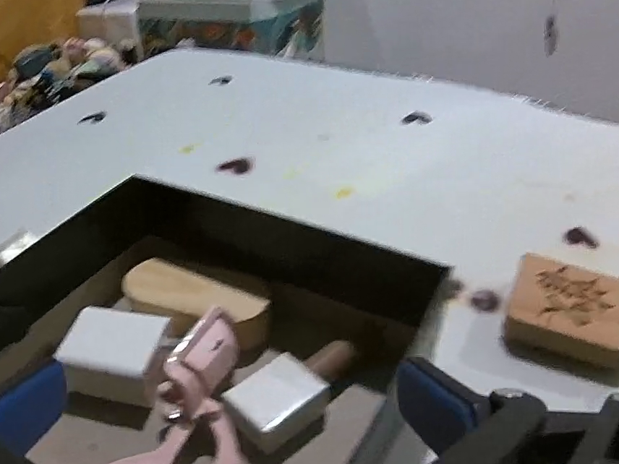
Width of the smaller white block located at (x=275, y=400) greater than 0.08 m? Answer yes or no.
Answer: No
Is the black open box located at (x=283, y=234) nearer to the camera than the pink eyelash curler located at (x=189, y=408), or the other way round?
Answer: The pink eyelash curler
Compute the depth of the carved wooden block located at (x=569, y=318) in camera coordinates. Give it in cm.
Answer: 25.4 cm
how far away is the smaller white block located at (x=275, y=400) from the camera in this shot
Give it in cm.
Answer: 23.4 cm
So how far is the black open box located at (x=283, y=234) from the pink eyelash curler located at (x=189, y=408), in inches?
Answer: 4.0 in
